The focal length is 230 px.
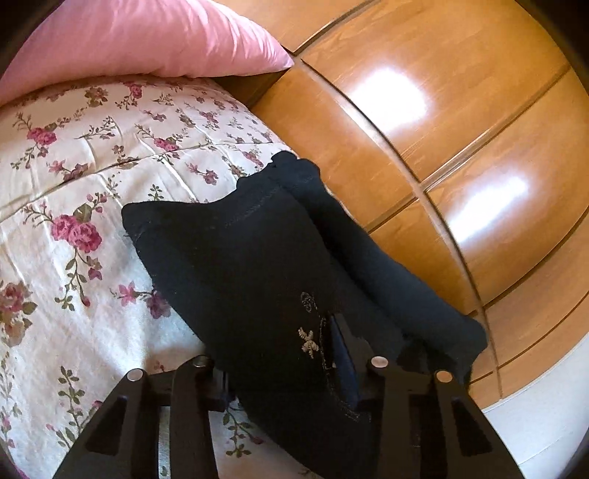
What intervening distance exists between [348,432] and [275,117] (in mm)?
507

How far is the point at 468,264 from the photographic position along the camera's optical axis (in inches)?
16.37

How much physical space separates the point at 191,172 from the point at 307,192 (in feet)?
0.324

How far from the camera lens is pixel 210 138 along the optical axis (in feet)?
0.698

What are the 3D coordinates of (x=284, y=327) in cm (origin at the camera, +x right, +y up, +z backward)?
(-0.3, -3.3, -9.8)

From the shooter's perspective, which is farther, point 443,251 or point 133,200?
point 443,251

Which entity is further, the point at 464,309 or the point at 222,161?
the point at 464,309

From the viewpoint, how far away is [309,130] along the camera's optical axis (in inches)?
16.15

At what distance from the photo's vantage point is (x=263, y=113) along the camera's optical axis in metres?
0.418

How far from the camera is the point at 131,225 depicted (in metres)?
0.088

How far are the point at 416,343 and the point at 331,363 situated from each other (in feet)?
0.639

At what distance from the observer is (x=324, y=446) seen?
0.072 metres

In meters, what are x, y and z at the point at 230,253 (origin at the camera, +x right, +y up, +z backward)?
(-0.031, 0.001, -0.115)

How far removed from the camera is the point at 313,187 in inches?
7.49

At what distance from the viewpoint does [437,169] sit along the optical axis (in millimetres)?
363

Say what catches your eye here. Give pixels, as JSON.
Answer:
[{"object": "pink pillow", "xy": [147, 37]}, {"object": "floral bedspread", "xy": [74, 206]}]

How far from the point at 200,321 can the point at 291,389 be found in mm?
47

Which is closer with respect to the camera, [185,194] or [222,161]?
[185,194]
